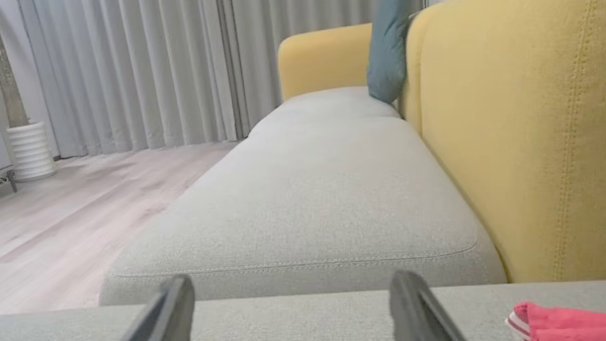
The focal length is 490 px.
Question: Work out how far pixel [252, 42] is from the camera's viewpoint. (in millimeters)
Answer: 3819 mm

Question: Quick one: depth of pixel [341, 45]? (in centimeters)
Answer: 281.2 cm

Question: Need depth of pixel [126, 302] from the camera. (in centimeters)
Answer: 63.8 cm

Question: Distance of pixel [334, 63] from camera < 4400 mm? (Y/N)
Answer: Y

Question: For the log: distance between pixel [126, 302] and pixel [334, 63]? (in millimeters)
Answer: 2373 mm

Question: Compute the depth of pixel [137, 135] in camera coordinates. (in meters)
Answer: 4.044 m

